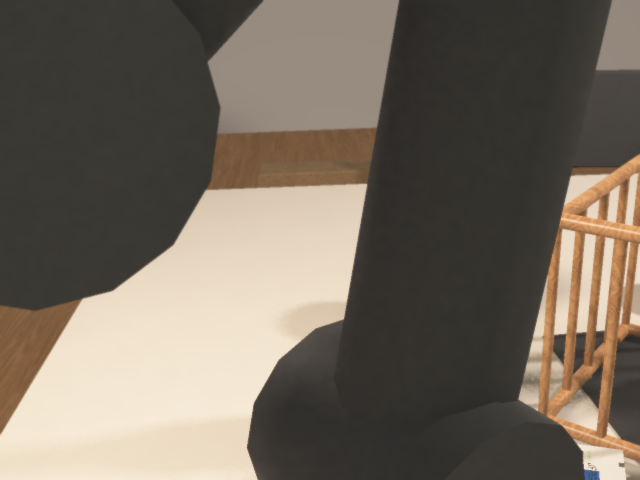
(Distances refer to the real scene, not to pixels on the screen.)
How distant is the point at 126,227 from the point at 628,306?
2.104 feet

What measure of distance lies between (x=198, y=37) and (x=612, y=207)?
3.294 ft

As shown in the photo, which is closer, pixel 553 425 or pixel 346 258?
pixel 553 425

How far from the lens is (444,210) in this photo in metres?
0.24

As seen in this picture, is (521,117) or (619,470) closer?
(521,117)

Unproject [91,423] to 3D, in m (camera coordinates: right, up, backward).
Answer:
(-0.187, -0.150, -0.653)

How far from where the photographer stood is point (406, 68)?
0.812 ft

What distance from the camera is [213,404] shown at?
67.3cm

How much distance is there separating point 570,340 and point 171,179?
49.9cm

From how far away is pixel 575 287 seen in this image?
2.014 feet

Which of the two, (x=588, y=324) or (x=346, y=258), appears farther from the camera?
(x=346, y=258)

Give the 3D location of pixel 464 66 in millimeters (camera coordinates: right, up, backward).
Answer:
(42, 51, -234)

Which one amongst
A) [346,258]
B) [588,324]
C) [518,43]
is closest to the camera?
[518,43]

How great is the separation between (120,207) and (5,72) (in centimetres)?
4.1

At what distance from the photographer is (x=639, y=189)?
27.60 inches

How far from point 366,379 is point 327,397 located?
2.3 cm

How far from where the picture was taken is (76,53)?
0.590ft

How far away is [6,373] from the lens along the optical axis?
226.5 centimetres

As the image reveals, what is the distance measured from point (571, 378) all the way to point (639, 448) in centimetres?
8.5

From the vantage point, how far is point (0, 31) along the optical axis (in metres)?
0.17

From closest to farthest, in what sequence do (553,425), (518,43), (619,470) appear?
1. (518,43)
2. (553,425)
3. (619,470)

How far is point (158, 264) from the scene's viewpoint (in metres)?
0.97

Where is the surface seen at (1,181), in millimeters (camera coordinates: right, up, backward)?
(-71, 13, -179)
